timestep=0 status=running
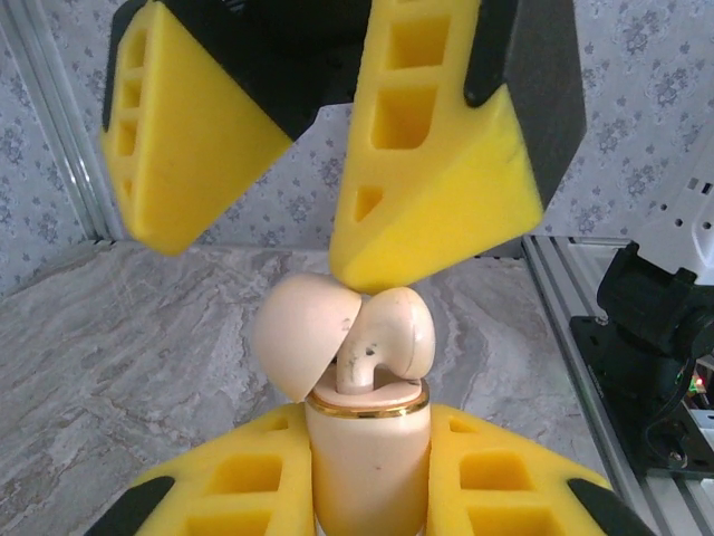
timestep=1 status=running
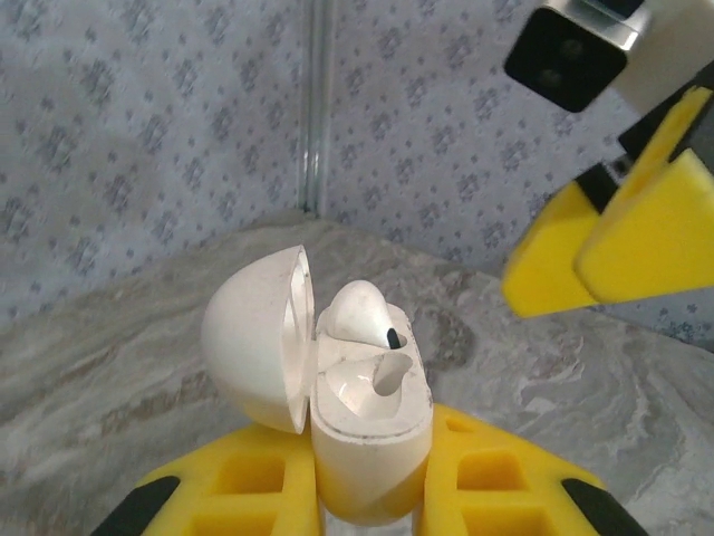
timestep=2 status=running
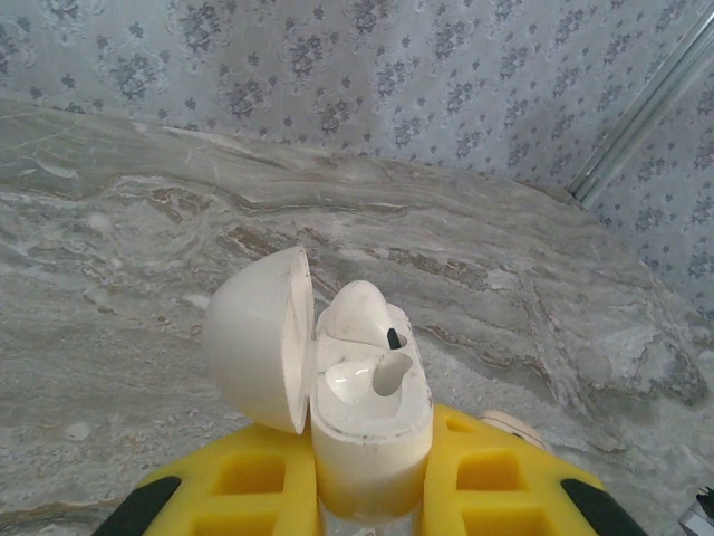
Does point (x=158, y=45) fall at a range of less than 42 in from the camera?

yes

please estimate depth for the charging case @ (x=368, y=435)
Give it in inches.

2.5 in

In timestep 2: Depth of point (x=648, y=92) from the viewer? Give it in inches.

28.8 in

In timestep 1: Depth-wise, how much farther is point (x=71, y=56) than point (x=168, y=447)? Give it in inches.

4.0 in

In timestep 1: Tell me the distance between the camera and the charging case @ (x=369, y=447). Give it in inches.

2.3 in

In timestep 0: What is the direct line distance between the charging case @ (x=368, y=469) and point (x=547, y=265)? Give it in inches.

24.9 in

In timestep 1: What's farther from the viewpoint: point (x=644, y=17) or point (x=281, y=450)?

point (x=644, y=17)

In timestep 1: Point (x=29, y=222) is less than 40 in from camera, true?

yes

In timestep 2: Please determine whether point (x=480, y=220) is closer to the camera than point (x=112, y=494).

no

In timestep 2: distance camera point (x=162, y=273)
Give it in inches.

12.6 in

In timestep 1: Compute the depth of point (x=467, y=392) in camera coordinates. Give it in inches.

17.2 in

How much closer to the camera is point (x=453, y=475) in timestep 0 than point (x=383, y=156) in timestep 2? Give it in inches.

22.1 in

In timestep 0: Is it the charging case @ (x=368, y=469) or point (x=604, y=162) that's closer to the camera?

the charging case @ (x=368, y=469)

